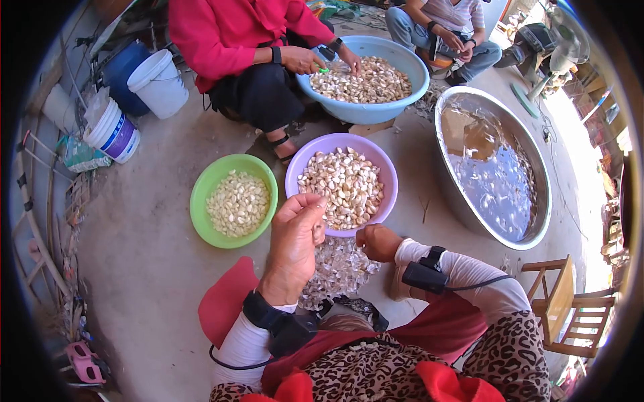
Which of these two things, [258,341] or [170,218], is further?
[170,218]

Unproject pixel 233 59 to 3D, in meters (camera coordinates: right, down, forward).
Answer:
(-0.209, -0.339, 0.365)

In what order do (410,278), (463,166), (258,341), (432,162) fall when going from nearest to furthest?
(258,341) < (410,278) < (463,166) < (432,162)

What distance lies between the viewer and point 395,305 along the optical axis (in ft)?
2.086

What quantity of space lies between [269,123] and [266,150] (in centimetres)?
29.4

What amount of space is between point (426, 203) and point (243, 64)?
763mm

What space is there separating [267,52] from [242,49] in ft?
0.222

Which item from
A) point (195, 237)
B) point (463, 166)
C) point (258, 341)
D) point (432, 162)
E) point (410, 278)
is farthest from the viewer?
point (432, 162)

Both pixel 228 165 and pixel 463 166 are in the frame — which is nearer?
pixel 463 166

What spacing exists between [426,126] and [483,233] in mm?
563

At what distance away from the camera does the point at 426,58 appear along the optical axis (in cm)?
84.4

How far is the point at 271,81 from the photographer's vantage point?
0.412 m

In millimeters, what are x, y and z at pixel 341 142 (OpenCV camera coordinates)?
(71, -220, 726)

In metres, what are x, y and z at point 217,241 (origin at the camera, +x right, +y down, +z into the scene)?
(-0.352, 0.130, 0.616)

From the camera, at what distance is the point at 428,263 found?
0.914ft

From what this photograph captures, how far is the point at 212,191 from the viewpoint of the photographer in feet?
2.363

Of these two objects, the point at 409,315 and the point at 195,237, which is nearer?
the point at 409,315

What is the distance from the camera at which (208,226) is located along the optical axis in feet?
2.119

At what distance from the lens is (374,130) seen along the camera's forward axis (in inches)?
31.81

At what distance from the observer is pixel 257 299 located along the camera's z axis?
0.694ft

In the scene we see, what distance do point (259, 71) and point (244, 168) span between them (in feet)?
1.379

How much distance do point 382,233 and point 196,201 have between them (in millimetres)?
639

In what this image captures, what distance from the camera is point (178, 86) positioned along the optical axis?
0.819 meters
